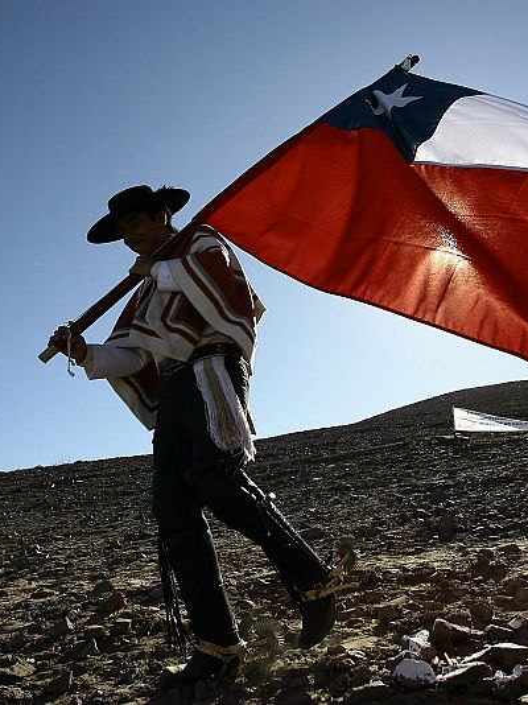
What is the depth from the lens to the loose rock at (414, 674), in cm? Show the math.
Edges: (393, 670), (436, 676)
Real size parallel to the image plane ≈ 13.0 cm
Apparent size = √((436 − 393)² + (676 − 670)²) = 43 px
Focal length ≈ 770 px
Distance = focal length × real size / apparent size = 770 × 13.0 / 43 = 232.8 cm
